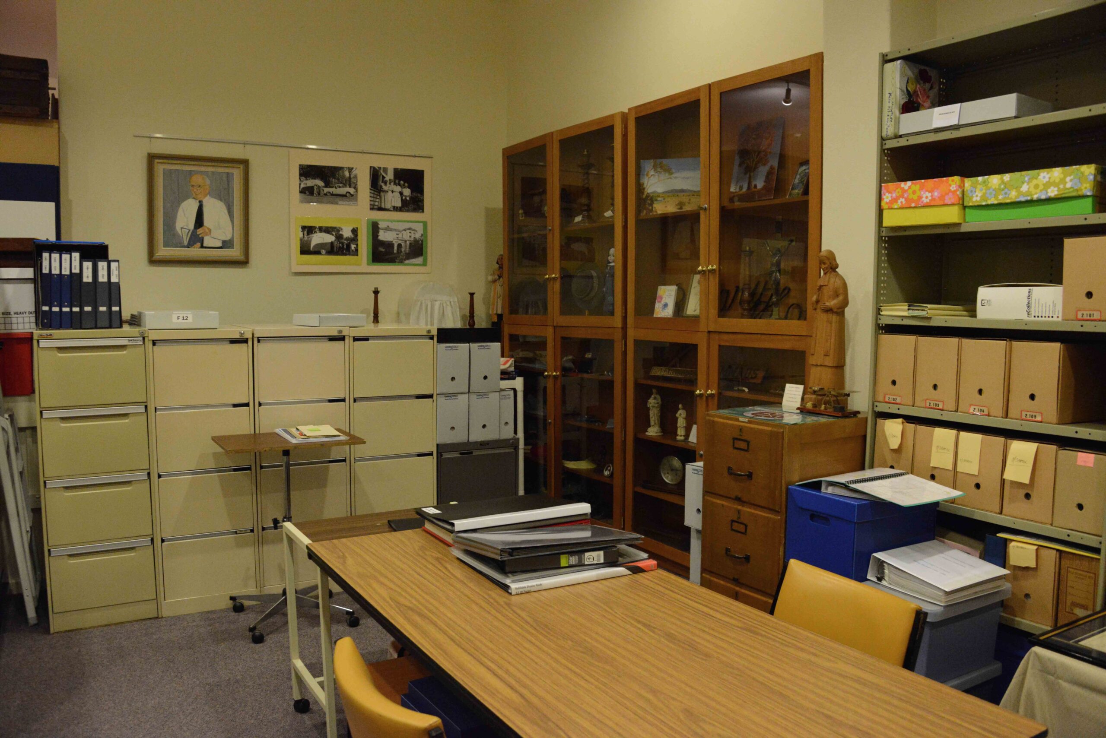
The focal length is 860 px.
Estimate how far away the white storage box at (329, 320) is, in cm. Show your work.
Edge pixels: (292, 319), (367, 319)
True span: about 39.2 cm
Apparent span = 367 - 292 = 75 px
Depth = focal length * true span / apparent span = 860 * 39.2 / 75 = 449.5 cm
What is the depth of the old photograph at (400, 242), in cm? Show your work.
Edge pixels: (367, 241), (427, 241)
True span: about 36.0 cm
Apparent span = 427 - 367 = 60 px
Depth = focal length * true span / apparent span = 860 * 36.0 / 60 = 516.0 cm
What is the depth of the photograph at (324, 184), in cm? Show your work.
Edge pixels: (298, 183), (357, 185)
True span: about 34.2 cm
Apparent span = sqrt((357 - 298)^2 + (185 - 183)^2) = 59 px
Depth = focal length * true span / apparent span = 860 * 34.2 / 59 = 498.5 cm
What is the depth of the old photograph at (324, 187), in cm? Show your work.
Edge pixels: (298, 183), (357, 185)
True span: about 34.2 cm
Apparent span = sqrt((357 - 298)^2 + (185 - 183)^2) = 59 px
Depth = focal length * true span / apparent span = 860 * 34.2 / 59 = 498.5 cm
